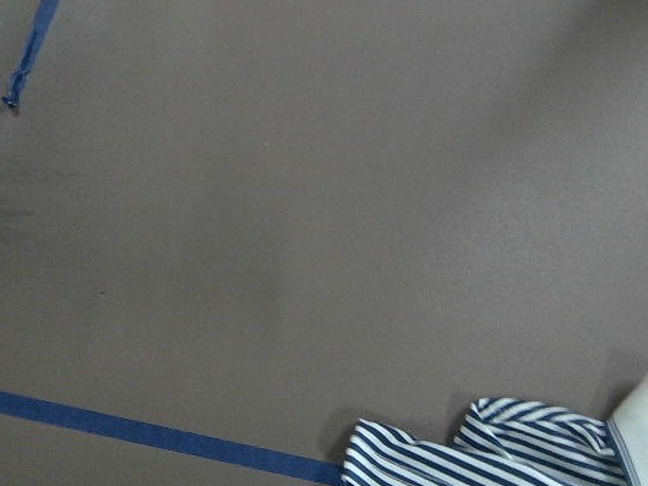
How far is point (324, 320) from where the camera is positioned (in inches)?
11.76

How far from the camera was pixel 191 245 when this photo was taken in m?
0.301

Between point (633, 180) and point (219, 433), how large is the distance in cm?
28.1

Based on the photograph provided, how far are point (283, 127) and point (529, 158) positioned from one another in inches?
5.79

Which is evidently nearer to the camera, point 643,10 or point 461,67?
point 461,67

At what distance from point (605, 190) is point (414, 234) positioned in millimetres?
122

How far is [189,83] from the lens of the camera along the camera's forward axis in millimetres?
328

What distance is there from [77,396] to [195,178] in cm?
12.7

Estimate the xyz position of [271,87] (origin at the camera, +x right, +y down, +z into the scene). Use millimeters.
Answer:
(-31, -91, 334)

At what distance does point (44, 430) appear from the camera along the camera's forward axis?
0.868 feet

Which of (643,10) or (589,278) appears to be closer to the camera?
(589,278)

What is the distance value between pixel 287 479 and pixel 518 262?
0.560ft

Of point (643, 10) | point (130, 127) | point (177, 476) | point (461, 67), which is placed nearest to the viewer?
point (177, 476)

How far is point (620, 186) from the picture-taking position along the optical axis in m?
0.346

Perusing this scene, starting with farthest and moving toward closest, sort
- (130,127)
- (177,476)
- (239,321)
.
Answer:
1. (130,127)
2. (239,321)
3. (177,476)

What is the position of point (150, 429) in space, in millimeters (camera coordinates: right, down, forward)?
(-84, 90, 271)

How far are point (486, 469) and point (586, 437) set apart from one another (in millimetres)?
57

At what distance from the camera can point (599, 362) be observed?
0.311 metres

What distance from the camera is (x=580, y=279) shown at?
1.061ft

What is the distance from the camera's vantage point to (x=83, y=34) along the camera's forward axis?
0.327 m

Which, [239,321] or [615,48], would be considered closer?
[239,321]

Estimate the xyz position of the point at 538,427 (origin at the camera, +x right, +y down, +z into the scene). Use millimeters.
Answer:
(110, 95, 292)

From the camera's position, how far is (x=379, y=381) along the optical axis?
0.293 m
